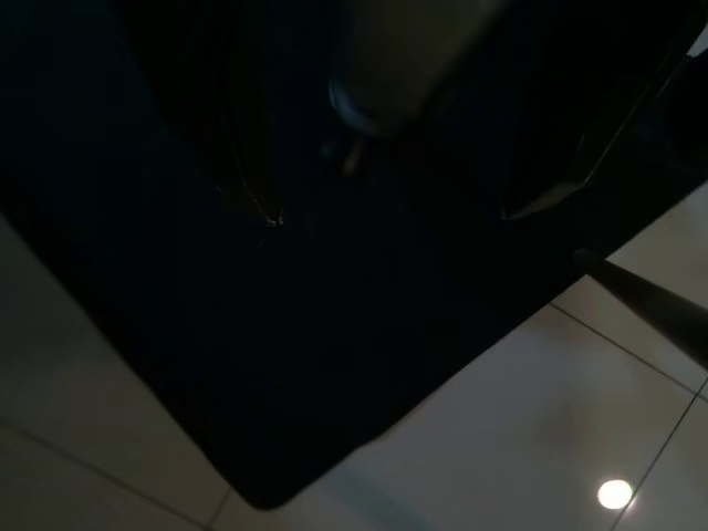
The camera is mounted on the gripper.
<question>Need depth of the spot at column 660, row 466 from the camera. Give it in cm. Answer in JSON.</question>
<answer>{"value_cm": 73.8}</answer>
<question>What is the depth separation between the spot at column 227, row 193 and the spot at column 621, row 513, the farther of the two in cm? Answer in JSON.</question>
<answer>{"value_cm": 65.1}</answer>
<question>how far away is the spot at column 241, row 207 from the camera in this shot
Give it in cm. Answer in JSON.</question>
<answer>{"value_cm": 9.2}</answer>
